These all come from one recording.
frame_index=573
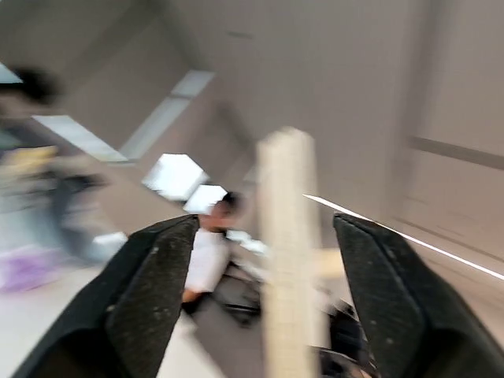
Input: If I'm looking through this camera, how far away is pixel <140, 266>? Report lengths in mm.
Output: about 61mm
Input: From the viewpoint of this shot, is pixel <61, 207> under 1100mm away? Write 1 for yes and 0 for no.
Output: 1
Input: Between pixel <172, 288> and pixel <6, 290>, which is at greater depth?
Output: pixel <6, 290>
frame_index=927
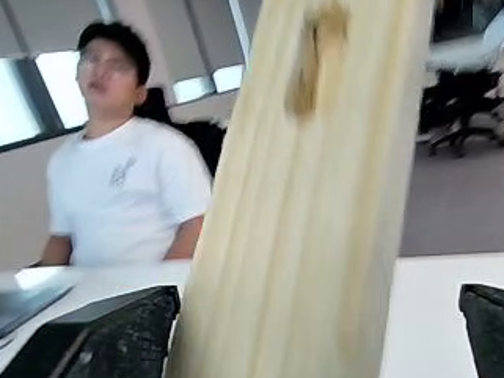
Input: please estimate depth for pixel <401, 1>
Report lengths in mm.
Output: about 120mm
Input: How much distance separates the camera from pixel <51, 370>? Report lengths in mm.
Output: about 61mm
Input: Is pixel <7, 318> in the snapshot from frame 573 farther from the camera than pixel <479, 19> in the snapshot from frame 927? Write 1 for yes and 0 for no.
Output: 1
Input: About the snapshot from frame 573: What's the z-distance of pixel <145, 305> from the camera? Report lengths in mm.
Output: about 61mm
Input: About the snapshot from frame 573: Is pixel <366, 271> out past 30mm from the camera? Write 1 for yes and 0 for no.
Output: 1
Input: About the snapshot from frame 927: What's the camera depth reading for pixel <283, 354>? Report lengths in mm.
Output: about 86mm
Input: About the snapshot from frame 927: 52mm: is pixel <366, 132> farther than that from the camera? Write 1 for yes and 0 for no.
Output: 1
